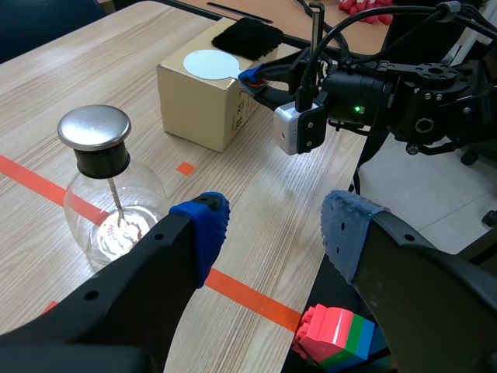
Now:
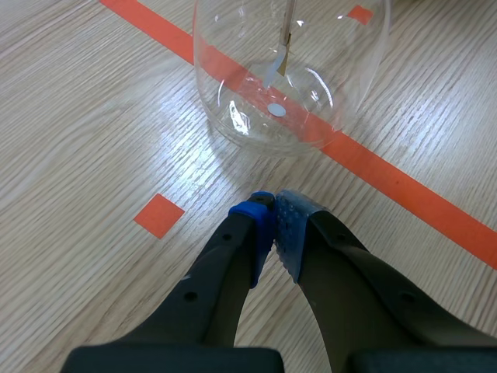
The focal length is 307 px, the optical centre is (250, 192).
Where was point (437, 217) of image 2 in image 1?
[218, 285]
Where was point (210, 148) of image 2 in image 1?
[86, 266]
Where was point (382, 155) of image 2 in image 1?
hidden
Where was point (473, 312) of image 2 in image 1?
[234, 334]
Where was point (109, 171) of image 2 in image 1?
[20, 292]
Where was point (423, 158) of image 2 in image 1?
hidden
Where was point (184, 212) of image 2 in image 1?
hidden
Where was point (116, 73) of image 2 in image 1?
[24, 227]
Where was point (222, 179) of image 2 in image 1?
hidden
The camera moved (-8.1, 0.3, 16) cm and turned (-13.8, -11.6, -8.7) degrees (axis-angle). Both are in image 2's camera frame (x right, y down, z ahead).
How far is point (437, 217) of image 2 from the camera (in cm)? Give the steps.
In image 1: (218, 285)
Lens distortion: small
With the camera's turn undone = (218, 285) rotated by (13.8, 11.6, 8.7) degrees = (273, 207)
Disparity in x = 273 - 437 = -164 px
Pixels from centre = 273 - 250 = 23 px
Depth = (focal length * move right - pixels from centre * move ahead) / disparity = (307 * (-8.1) - 23 * 16) / (-164) = (-2486.7 - 368) / (-164) = -2854.7 / (-164) = 17.4 cm
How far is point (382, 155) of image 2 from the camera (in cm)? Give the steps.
In image 1: hidden, so can't triangulate
Depth by eye ≈ 18.5 cm
